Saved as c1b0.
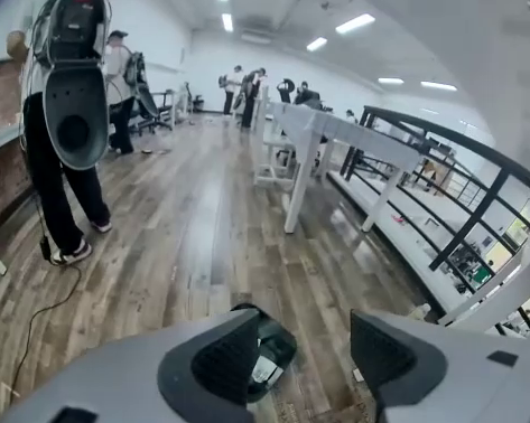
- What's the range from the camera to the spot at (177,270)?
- Approx. 827 mm.
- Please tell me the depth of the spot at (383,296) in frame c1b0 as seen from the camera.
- Approx. 760 mm.
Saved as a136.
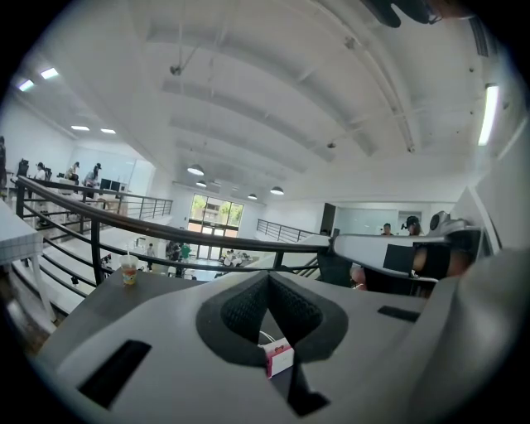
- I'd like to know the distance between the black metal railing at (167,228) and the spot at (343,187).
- Approx. 4637 mm.
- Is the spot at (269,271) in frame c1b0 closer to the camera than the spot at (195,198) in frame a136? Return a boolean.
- True
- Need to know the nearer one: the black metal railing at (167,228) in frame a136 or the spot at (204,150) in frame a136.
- The black metal railing at (167,228) in frame a136.
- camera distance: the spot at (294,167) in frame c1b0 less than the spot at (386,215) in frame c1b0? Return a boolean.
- False
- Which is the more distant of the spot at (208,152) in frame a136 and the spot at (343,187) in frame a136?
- The spot at (208,152) in frame a136.
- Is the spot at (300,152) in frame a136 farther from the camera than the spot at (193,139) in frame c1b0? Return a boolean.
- True
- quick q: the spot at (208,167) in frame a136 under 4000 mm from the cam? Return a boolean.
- False
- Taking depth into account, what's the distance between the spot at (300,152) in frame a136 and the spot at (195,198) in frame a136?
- Approx. 5713 mm.
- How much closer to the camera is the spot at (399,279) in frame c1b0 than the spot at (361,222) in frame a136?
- 3927 mm.
